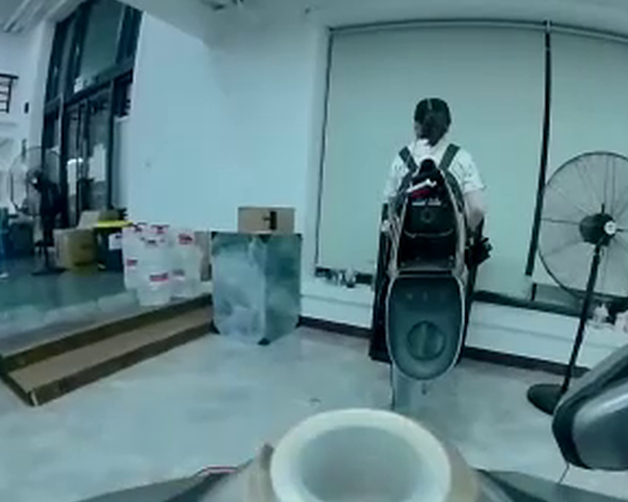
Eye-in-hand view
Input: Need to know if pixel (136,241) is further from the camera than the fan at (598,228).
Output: Yes.
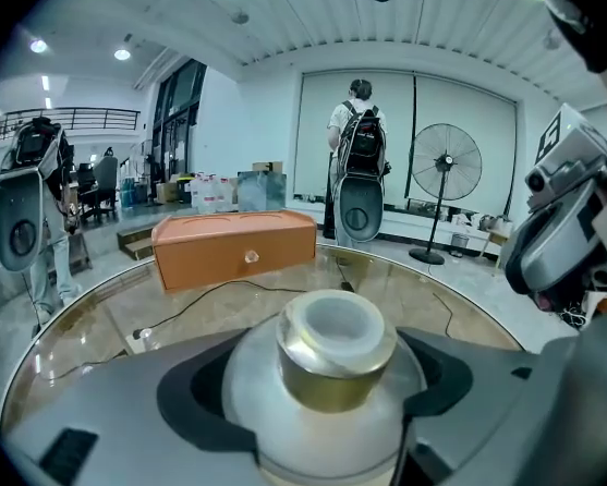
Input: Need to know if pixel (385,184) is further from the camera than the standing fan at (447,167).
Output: Yes.
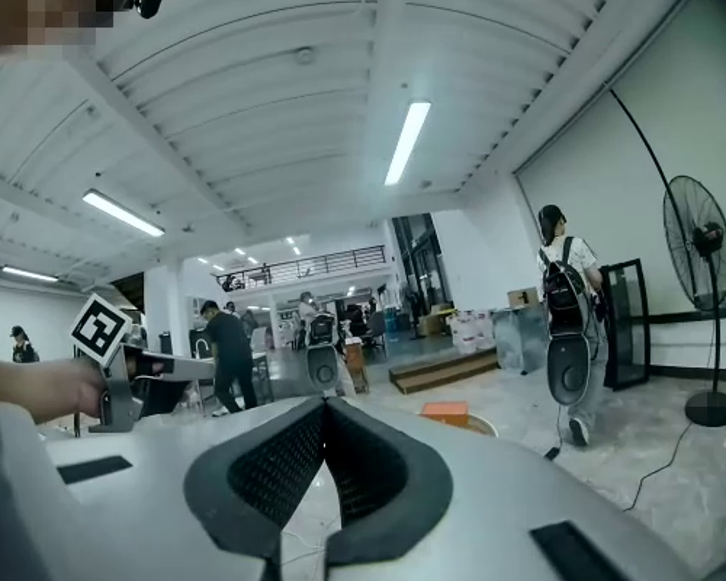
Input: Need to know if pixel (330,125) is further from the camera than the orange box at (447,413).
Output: Yes.
